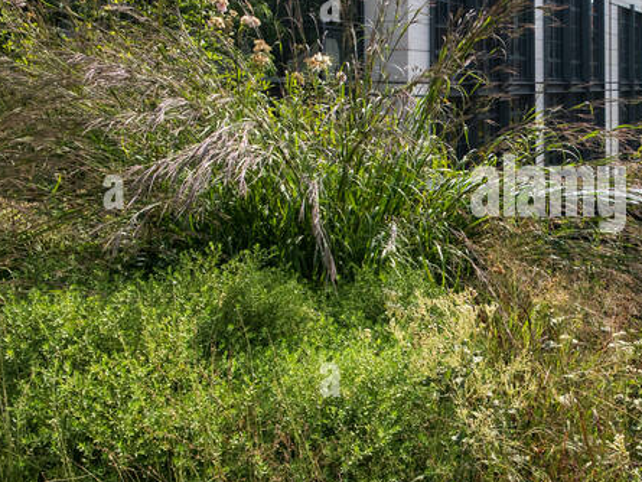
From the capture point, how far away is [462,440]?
272 centimetres

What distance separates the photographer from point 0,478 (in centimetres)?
310

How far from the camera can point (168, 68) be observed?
5071 mm

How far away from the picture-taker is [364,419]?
109 inches

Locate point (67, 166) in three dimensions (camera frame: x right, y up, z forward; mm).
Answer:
(-1094, 329, 4967)

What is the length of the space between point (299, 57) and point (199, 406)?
356 centimetres

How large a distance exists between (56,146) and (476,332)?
2.32m

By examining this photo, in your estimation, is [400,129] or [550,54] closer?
[400,129]

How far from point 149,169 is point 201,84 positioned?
78 cm

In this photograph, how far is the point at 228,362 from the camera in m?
3.29

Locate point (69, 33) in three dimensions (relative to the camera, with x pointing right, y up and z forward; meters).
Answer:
(-1.46, 1.25, 6.70)

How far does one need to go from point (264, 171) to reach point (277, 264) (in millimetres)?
393

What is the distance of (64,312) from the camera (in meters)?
3.46

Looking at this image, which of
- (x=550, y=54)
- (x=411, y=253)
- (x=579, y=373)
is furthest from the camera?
(x=550, y=54)

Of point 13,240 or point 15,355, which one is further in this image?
point 13,240

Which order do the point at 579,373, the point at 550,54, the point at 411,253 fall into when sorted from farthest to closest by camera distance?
the point at 550,54
the point at 411,253
the point at 579,373

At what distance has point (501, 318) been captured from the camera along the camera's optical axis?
3647mm

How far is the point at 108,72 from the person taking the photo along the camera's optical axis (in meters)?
4.66

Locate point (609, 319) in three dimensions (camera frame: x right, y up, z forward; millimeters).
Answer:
(1143, -314, 3949)

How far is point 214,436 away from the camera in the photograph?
9.07 ft

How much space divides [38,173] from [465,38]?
202cm

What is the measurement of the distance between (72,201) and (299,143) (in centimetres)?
103

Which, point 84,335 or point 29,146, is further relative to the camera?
point 29,146
